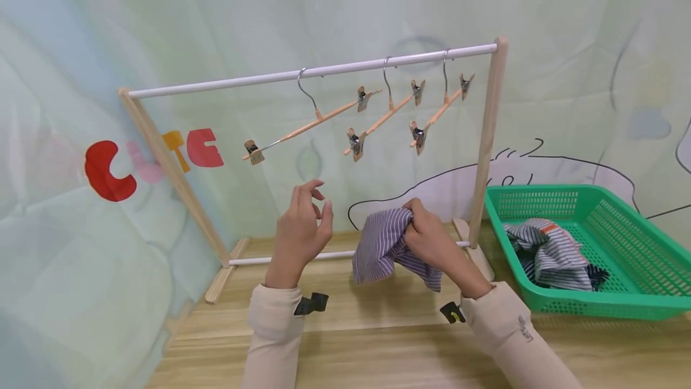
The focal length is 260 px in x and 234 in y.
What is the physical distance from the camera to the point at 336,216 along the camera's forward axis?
2.329 ft

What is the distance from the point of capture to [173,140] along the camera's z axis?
0.531m

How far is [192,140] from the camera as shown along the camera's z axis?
57.7 centimetres

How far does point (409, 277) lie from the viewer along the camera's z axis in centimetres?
56.2

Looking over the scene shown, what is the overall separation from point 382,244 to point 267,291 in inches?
7.20

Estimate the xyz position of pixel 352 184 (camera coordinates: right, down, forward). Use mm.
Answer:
(-8, -28, 658)

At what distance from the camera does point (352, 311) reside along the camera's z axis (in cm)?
51.1

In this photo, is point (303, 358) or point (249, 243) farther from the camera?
point (249, 243)

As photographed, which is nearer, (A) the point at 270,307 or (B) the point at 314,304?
(A) the point at 270,307

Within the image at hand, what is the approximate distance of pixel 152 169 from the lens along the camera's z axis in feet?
1.570

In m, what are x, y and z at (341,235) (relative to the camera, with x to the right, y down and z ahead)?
(-0.040, 0.125, 0.737)

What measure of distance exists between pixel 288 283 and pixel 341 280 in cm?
25.8

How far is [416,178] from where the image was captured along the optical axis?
0.634 metres

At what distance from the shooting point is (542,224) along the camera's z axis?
0.469 m

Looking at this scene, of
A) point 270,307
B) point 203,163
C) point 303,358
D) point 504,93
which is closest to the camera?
point 270,307

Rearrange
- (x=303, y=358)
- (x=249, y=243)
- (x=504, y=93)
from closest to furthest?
(x=303, y=358) → (x=504, y=93) → (x=249, y=243)

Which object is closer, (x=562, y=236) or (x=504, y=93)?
(x=562, y=236)

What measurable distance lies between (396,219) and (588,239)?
49.1 cm

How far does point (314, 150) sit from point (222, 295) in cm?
40.3

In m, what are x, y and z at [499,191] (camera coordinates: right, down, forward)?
(0.355, -0.010, 0.656)

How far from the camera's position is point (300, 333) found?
0.347 metres

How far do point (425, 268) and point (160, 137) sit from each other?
532 mm

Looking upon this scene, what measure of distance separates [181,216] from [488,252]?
670mm
